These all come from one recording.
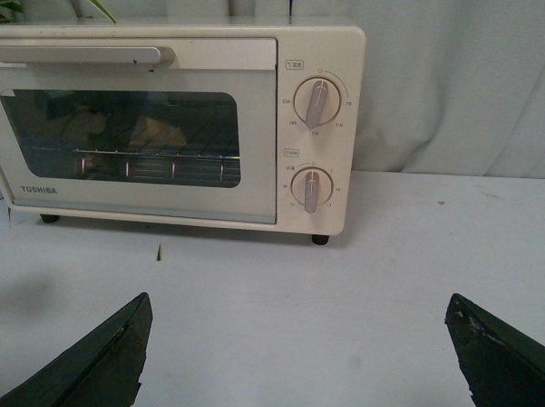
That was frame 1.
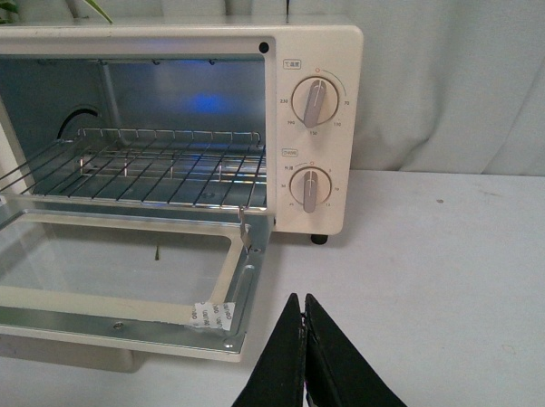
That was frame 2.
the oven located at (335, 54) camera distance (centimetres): 25.6
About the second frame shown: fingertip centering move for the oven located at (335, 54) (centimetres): right by 4.3; up by 4.5
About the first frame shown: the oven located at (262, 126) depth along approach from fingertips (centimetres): 22.2
